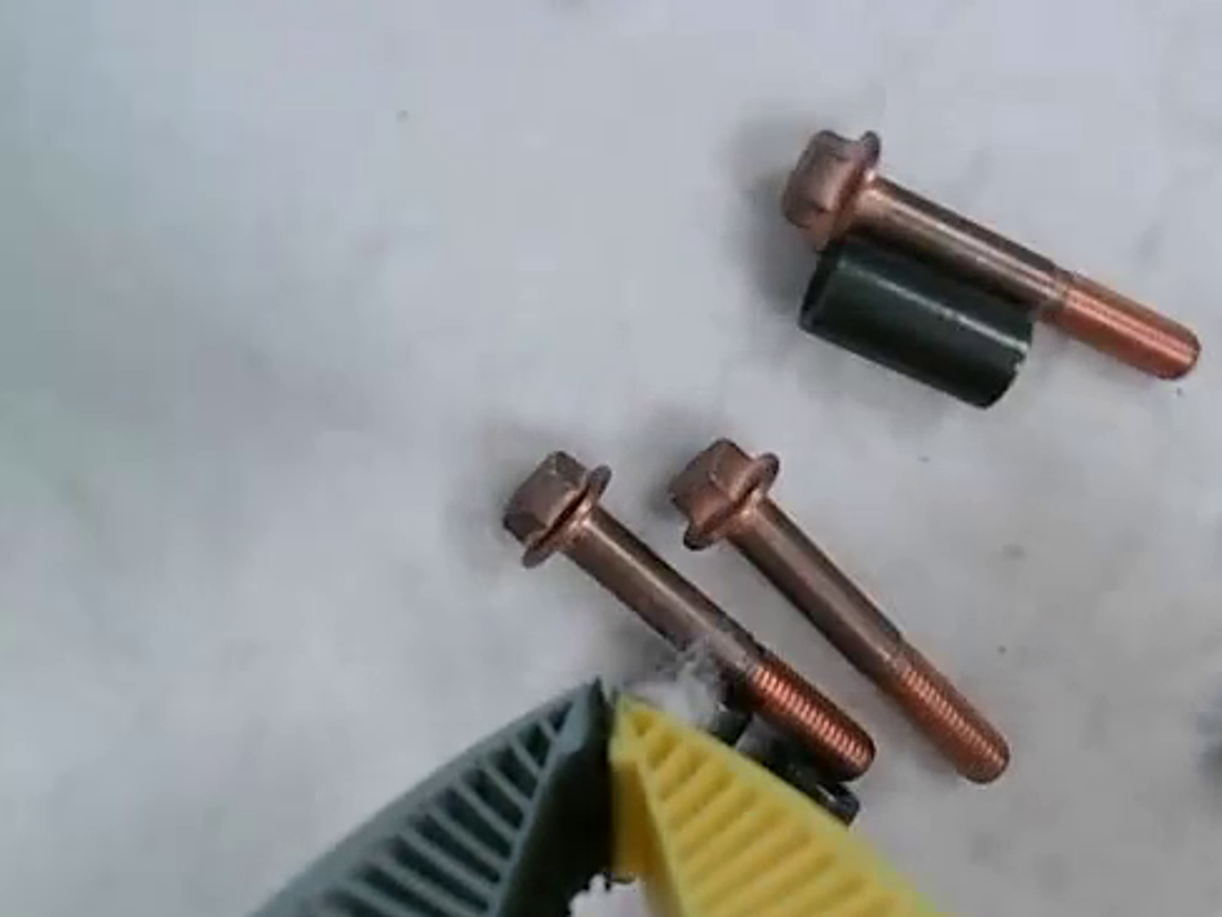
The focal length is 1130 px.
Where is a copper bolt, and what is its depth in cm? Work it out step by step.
Pixel: (835, 194)
Opposite edges: (800, 161), (1119, 360)
Apparent span = sqrt((1119 - 800)^2 + (360 - 161)^2) = 376 px
Actual span: about 6.5 cm
Depth = focal length * actual span / apparent span = 1130 * 6.5 / 376 = 19.5 cm
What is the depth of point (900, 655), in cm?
19.1
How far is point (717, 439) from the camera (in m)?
0.185
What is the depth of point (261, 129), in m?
0.187
